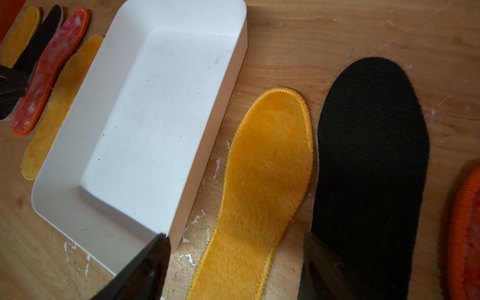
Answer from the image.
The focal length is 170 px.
Q1. Estimate the left/right move needed to align the gripper with the shallow white plastic storage box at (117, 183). Answer in centimetres. Leave out the unit. Count right as positive.
A1. -14.7

Q2. Work out how far left or right the black insole at (374, 146) is from the claw. Answer in centimetres. Leave out the unit. Count right as positive.
A2. +11.7

Q3. What move do the gripper fingers need, in their own frame, to reach the yellow insole at (270, 155), in centimetres? Leave out the unit. Positive means right and up and forward.
A3. (+3.4, +0.5, +8.4)

Q4. How far does the TCP still need to travel forward to reach the level of the shallow white plastic storage box, in centimetres? Leave out the unit.
A4. 10.3

Q5. Suppose you drive the end effector forward by 3 centimeters. Would you still come up short of the black insole at (374, 146)? Return a boolean.
A5. True

